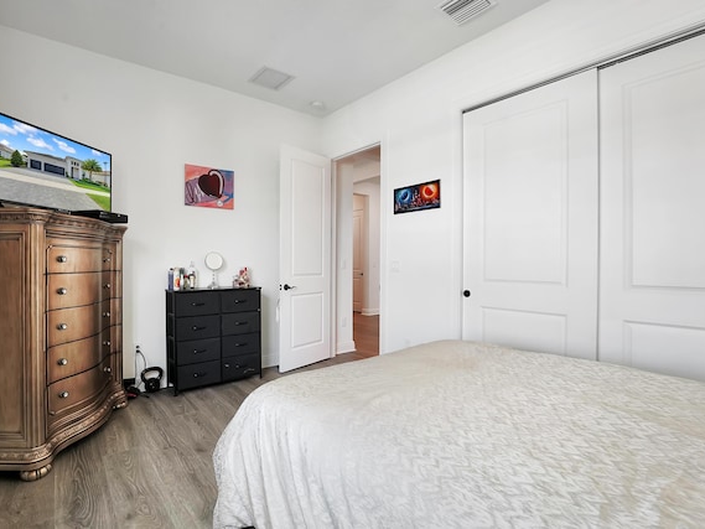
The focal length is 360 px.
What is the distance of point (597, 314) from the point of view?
212 centimetres

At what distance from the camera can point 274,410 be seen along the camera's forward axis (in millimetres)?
1233

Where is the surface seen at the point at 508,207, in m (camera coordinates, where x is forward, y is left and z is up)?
(2.54, -1.13, 0.41)

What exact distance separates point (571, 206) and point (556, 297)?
1.94ft

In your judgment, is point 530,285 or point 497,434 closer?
point 497,434

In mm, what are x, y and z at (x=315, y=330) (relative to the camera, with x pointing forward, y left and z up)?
(3979, 408, -730)

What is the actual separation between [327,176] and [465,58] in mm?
1873

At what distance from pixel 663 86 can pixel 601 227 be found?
0.80m

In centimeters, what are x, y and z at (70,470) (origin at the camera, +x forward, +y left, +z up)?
(199, 153, -112)

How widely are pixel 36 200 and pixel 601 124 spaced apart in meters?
3.47

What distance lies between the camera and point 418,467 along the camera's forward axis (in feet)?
2.77

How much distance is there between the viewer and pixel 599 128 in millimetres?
2110

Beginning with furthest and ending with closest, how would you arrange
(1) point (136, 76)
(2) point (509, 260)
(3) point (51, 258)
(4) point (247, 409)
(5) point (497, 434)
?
(1) point (136, 76)
(2) point (509, 260)
(3) point (51, 258)
(4) point (247, 409)
(5) point (497, 434)

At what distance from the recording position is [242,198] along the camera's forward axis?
12.6 feet

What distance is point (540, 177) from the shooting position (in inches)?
93.2

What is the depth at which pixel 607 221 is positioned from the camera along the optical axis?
81.9 inches

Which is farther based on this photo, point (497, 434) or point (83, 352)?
point (83, 352)

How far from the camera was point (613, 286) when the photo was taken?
6.73 feet

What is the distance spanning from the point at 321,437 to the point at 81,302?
207 centimetres

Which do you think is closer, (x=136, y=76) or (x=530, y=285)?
(x=530, y=285)

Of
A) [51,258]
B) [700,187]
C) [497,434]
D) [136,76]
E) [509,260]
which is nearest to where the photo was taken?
[497,434]

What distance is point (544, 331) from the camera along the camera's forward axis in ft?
7.69

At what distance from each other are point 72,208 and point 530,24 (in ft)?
11.1
